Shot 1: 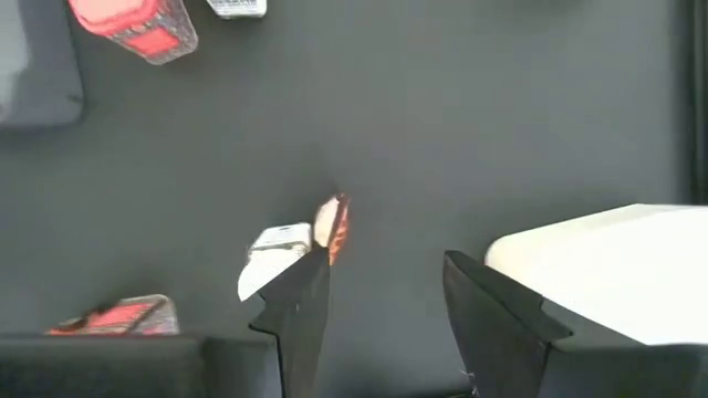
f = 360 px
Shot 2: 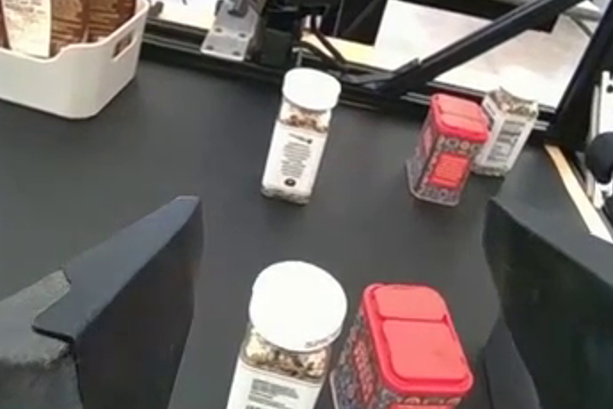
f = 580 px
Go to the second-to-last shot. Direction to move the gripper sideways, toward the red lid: left.
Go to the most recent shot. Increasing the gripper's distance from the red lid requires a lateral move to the left.
